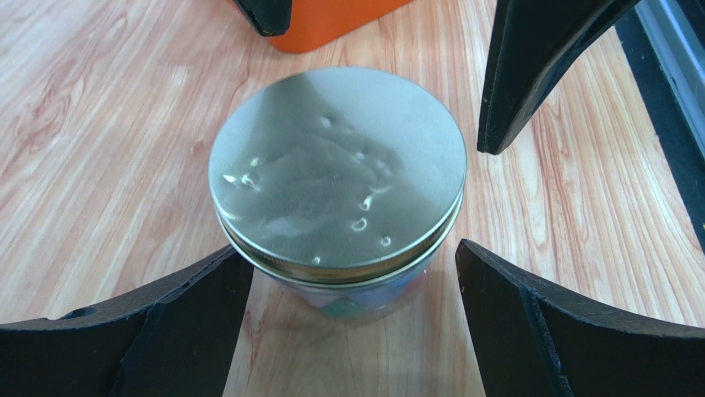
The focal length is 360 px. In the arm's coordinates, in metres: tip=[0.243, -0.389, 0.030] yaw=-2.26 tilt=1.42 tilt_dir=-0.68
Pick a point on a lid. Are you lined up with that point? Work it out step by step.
Lid: pixel (339, 164)
Where the gripper would land if lowered vertically: (355, 247)
Gap right in the image ≈ -0.001 m
Gap up in the image ≈ 0.003 m
Image right, in the arm's axes = (cos(yaw), sin(yaw)) = (cos(-2.26), sin(-2.26)) = (-0.636, -0.772)
Image up, in the arm's axes = (-sin(yaw), cos(yaw)) = (0.772, -0.636)
Move = gap right · image right + gap up · image up = -0.001 · (-0.636, -0.772) + 0.003 · (0.772, -0.636) = (0.003, -0.001) m
New position = tip + move = (0.243, -0.389) + (0.003, -0.001) = (0.246, -0.390) m
Length of the move = √(0.003² + (-0.001)²) = 0.003 m
Lined up (within 0.02 m)? 0.003 < 0.02, so yes
